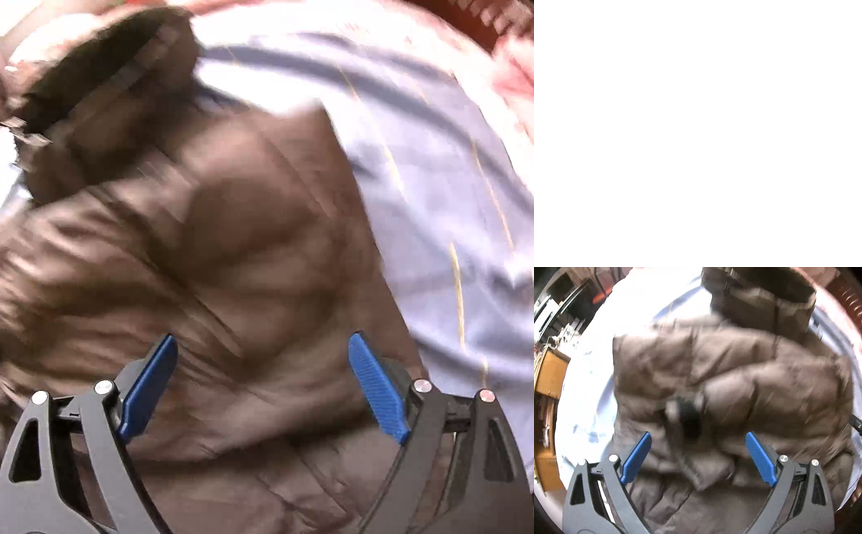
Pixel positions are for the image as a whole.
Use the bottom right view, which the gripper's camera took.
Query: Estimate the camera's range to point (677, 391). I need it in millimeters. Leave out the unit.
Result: 165
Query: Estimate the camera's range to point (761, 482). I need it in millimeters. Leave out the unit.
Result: 160
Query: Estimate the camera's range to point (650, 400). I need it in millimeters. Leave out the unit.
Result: 167
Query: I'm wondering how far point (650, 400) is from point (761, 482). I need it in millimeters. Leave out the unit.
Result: 221
